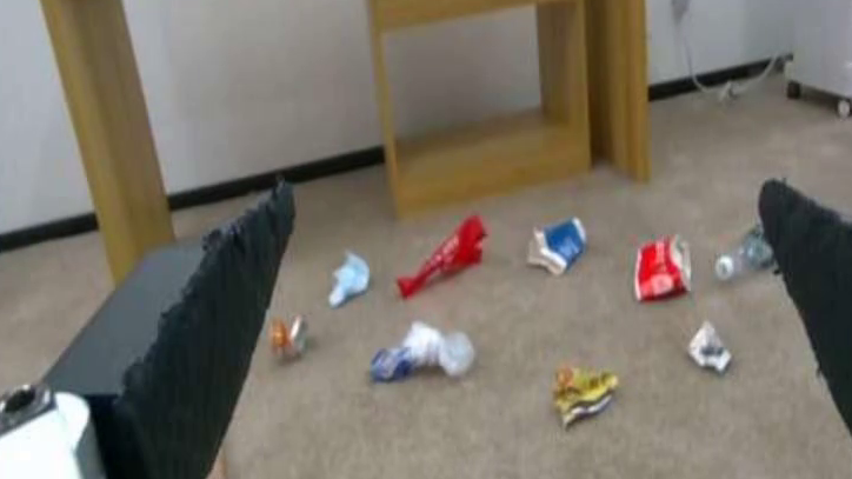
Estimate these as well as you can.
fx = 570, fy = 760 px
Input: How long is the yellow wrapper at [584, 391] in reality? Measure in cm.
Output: 10.7 cm.
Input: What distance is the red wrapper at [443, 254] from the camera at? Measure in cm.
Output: 123.3 cm.
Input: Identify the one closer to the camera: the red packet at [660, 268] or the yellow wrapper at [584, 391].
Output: The yellow wrapper.
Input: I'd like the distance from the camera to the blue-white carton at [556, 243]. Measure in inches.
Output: 48.4 in.
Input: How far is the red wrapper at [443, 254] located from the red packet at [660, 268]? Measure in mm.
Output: 455 mm.
